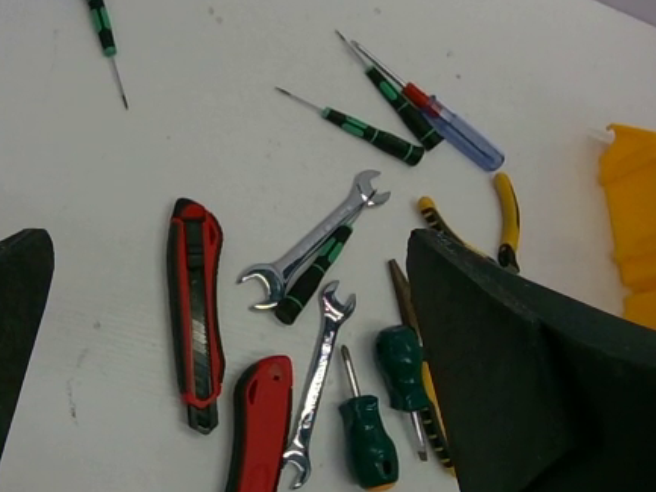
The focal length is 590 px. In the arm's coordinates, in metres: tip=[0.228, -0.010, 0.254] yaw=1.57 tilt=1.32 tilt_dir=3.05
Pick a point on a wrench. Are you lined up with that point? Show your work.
Wrench: at (335, 312)
Spot straight below the gripper: (102, 363)
Gap right in the image ~ 0.171 m
Gap up in the image ~ 0.044 m
Image right, in the arm's axes = (cos(yaw), sin(yaw)) = (cos(1.57), sin(1.57)) = (0.001, 1.000)
Image up, in the arm's axes = (-sin(yaw), cos(yaw)) = (-1.000, 0.001)
Move = gap right * image right + gap up * image up = 0.171 * (0.001, 1.000) + 0.044 * (-1.000, 0.001) = (-0.044, 0.171) m
Target = tip + move = (0.228, -0.010) + (-0.044, 0.171) = (0.184, 0.161) m
Distance to move = sqrt((-0.044)**2 + 0.171**2) = 0.177 m
Lined up (within 0.02 m)? 0.177 >= 0.02, so no
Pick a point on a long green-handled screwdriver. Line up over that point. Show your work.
Long green-handled screwdriver: at (390, 144)
Spot straight below the gripper: (102, 363)
Gap right in the image ~ 0.231 m
Gap up in the image ~ 0.195 m
Image right, in the arm's axes = (cos(yaw), sin(yaw)) = (cos(1.57), sin(1.57)) = (0.001, 1.000)
Image up, in the arm's axes = (-sin(yaw), cos(yaw)) = (-1.000, 0.001)
Move = gap right * image right + gap up * image up = 0.231 * (0.001, 1.000) + 0.195 * (-1.000, 0.001) = (-0.195, 0.231) m
Target = tip + move = (0.228, -0.010) + (-0.195, 0.231) = (0.033, 0.221) m
Distance to move = sqrt((-0.195)**2 + 0.231**2) = 0.302 m
Lined up before moving (within 0.02 m)? 0.302 >= 0.02, so no
